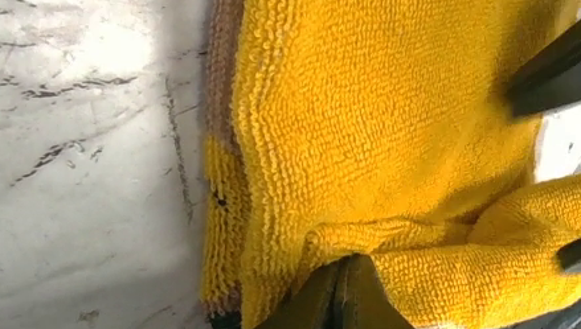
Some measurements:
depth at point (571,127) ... 9 in.
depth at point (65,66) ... 4 in.
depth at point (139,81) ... 4 in.
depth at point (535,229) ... 7 in.
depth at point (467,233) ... 7 in.
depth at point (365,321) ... 4 in.
